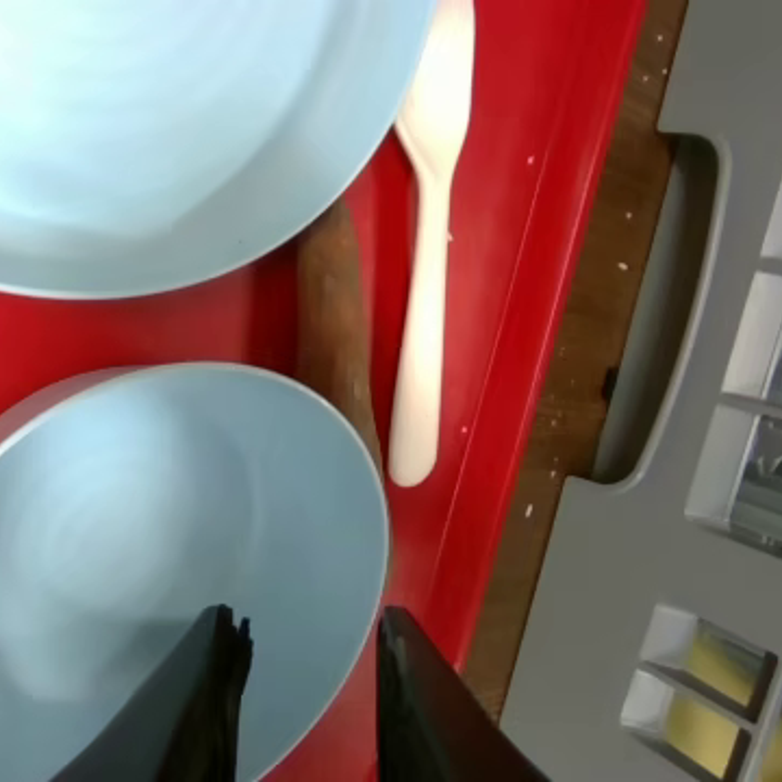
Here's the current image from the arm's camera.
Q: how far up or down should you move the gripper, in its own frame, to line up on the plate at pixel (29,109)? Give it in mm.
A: The TCP, moving up or down in the tool frame to center on the plate at pixel (29,109), needs to go 60 mm up.
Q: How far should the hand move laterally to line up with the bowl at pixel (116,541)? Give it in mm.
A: Roughly 54 mm left for the bowl at pixel (116,541).
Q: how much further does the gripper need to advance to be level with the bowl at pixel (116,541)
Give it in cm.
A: I'd say 8.6 cm.
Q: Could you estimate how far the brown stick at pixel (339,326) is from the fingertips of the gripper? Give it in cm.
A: About 11.9 cm straight-line.
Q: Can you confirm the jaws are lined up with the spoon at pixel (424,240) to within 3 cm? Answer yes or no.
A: No.
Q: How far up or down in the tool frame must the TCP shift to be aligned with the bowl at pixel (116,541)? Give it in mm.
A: The gripper's vertical error to the bowl at pixel (116,541), expressed in its own frame, is 51 mm down.
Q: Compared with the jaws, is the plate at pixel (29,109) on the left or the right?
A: That's left.
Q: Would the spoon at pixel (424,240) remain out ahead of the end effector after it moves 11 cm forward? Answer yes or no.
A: Yes.
